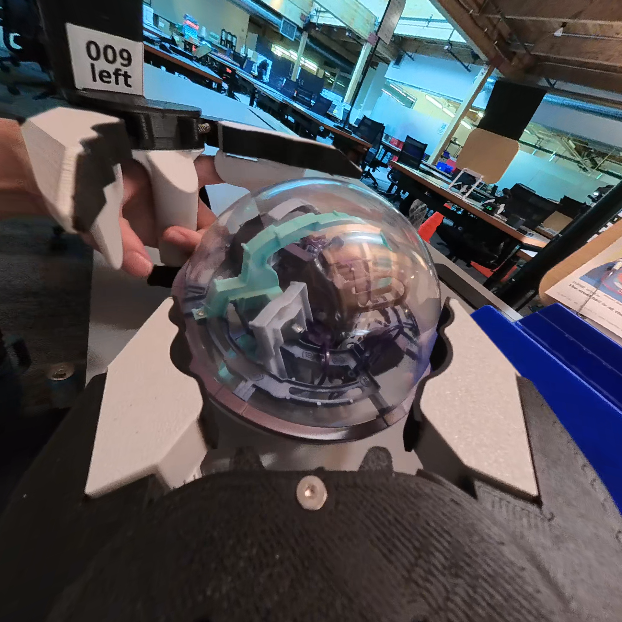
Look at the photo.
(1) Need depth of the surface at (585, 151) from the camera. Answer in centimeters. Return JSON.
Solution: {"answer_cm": 498.5}
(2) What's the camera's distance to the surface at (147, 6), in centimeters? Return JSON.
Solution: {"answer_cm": 442.5}
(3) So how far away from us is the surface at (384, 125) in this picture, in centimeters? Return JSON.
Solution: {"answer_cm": 362.7}
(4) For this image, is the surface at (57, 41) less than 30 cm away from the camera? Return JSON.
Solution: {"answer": true}
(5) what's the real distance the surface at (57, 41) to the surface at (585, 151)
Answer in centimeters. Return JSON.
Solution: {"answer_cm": 780.4}
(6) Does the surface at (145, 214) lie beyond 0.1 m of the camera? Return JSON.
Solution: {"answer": true}
